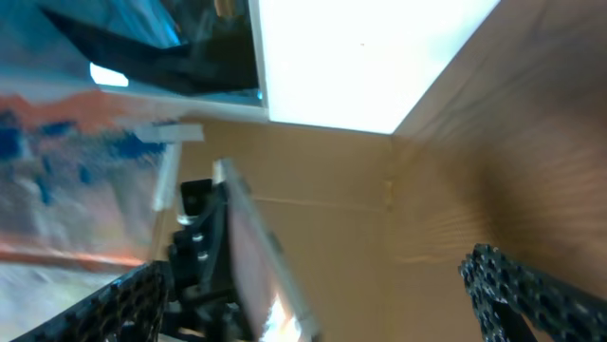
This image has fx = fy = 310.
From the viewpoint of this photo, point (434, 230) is 542 mm away.
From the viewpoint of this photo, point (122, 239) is 724 mm away.
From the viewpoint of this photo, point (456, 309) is 450 mm away.
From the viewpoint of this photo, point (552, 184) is 306 mm away.
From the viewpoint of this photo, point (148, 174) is 775 mm away.
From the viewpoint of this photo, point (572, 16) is 305 mm away.
